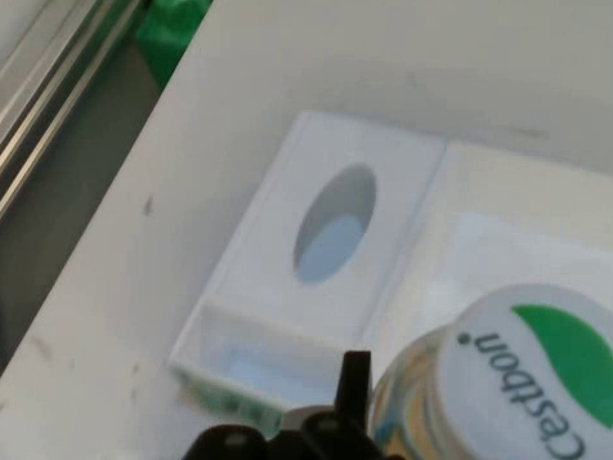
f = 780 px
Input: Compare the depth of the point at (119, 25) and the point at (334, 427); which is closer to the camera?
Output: the point at (334, 427)
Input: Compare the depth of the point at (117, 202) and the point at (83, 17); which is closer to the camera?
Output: the point at (117, 202)
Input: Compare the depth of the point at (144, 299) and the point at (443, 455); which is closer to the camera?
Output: the point at (443, 455)
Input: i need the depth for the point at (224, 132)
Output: 63.1 centimeters
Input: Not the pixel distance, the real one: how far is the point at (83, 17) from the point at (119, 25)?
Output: 5.6 centimeters
